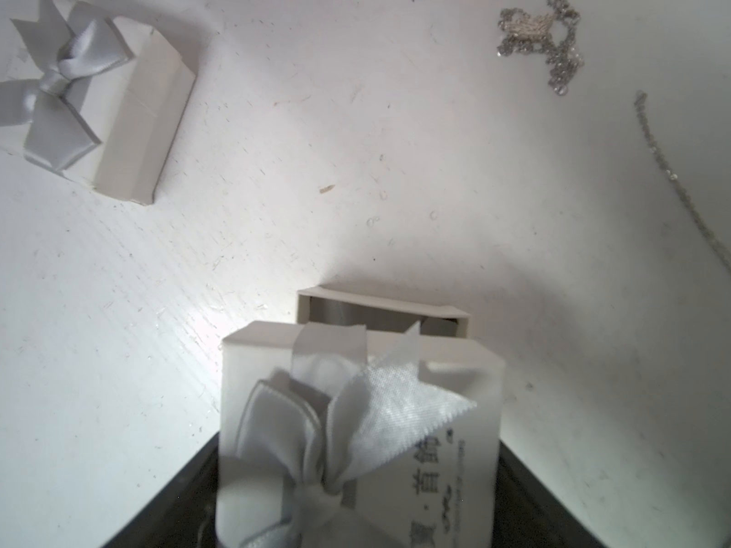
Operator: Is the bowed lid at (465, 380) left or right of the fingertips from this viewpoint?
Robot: Right.
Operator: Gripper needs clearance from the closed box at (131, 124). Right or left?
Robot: Right.
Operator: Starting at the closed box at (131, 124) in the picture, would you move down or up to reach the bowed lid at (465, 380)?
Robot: Down.
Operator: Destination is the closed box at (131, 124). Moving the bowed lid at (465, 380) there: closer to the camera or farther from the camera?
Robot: Farther.
